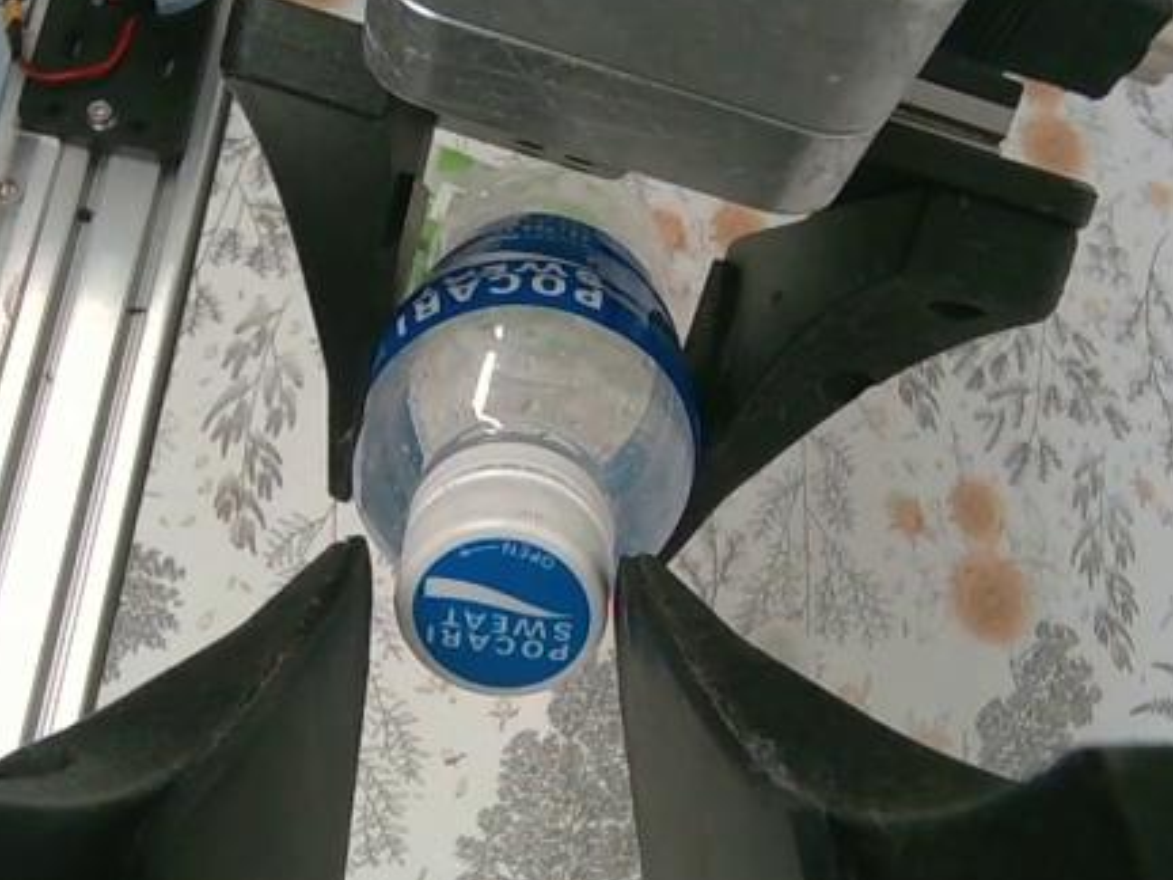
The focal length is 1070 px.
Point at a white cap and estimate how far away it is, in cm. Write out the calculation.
Location: (509, 539)
Edge pixels: (487, 690), (525, 443)
Span in pixels = √((525 - 487)² + (690 - 443)²) = 250 px
Real span ≈ 3.5 cm
Depth = focal length · real span / span in pixels = 1070 · 3.5 / 250 = 15.0 cm
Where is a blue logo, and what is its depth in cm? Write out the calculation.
Location: (503, 607)
Edge pixels: (414, 613), (590, 613)
Span in pixels = 590 - 414 = 176 px
Real span ≈ 2.4 cm
Depth = focal length · real span / span in pixels = 1070 · 2.4 / 176 = 14.6 cm
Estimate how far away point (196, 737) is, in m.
0.082
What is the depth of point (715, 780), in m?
0.080
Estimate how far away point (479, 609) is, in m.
0.144
